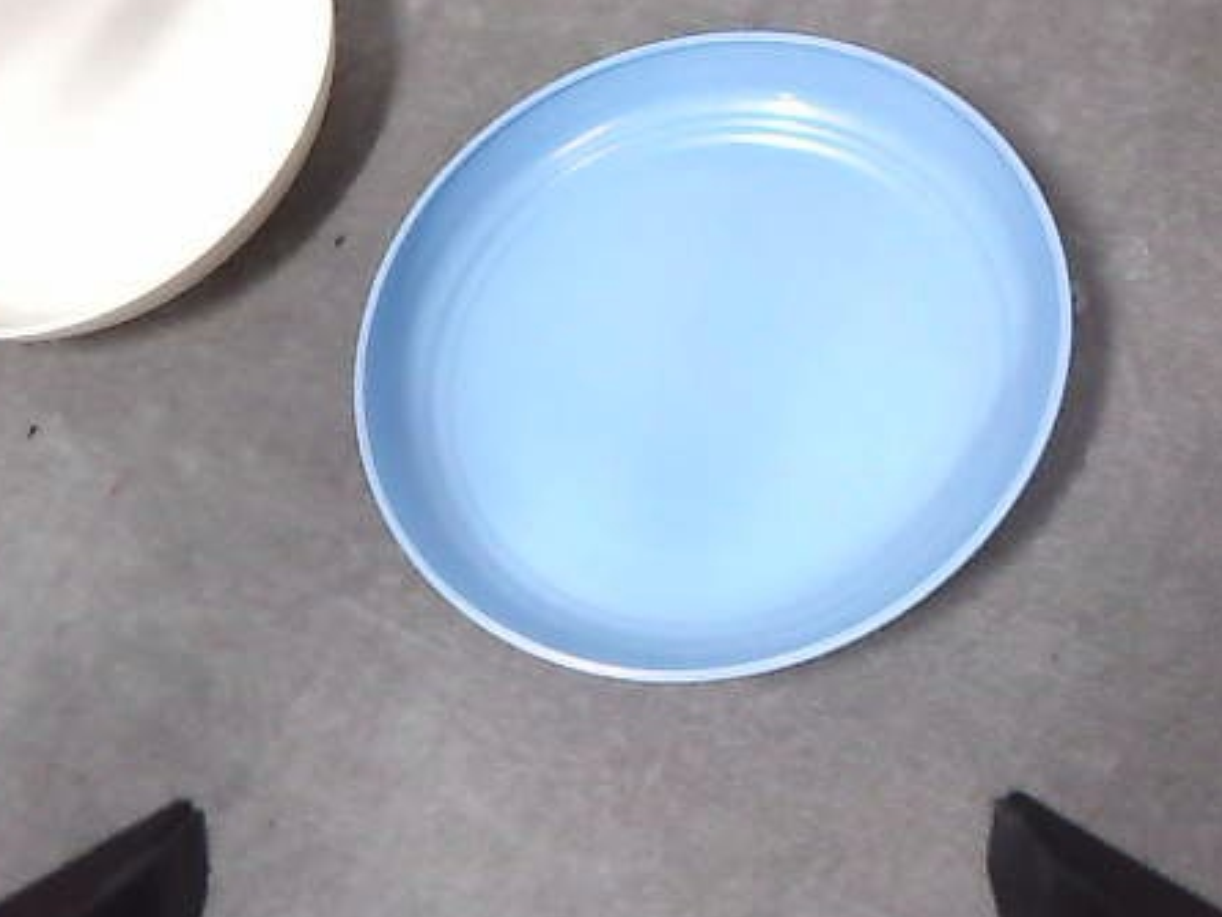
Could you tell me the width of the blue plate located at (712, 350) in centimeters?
19.8 centimeters
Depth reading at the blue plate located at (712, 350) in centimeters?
36.2 centimeters
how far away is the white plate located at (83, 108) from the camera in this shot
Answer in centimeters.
45.3 centimeters
